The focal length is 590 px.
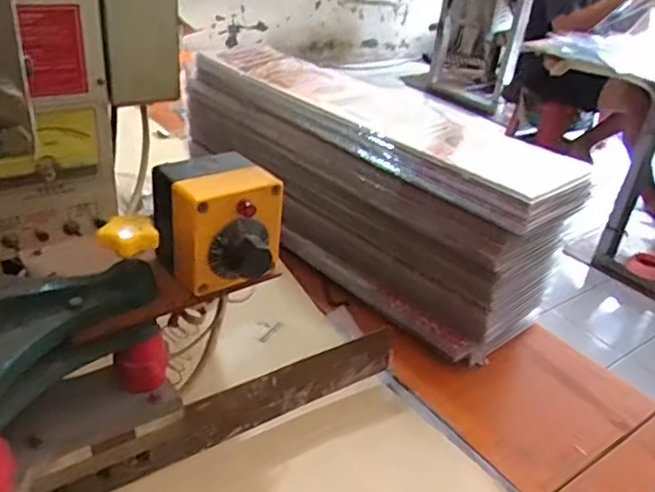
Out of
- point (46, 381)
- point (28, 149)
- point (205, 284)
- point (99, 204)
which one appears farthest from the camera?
point (99, 204)

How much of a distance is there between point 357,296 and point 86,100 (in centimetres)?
38.0

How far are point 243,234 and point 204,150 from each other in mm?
564

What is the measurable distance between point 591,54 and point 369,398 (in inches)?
91.51

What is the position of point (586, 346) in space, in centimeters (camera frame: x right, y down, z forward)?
(108.0, 41.9, 245.9)

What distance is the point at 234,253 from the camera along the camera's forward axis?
0.410 metres

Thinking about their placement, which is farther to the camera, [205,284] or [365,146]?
[365,146]

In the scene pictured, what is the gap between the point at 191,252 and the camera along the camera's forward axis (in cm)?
39.8

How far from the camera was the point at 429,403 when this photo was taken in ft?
2.003

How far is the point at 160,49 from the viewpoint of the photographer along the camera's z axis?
0.606 metres

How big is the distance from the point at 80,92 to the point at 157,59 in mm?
86

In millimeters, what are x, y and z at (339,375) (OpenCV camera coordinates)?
(12, 129, 583)

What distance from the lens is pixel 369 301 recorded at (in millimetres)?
728

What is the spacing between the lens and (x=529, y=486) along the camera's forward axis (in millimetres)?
534

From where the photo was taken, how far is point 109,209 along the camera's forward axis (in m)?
0.657

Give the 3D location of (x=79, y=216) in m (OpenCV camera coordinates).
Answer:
(-0.268, -0.031, 0.634)

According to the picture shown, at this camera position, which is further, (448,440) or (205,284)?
(448,440)

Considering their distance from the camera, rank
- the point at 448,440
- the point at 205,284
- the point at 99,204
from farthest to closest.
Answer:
the point at 99,204 → the point at 448,440 → the point at 205,284

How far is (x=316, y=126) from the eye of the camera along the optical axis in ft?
2.400

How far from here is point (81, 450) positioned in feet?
1.297

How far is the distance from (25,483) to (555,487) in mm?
437

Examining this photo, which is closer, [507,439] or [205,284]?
[205,284]

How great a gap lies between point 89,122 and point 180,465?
33.6 cm
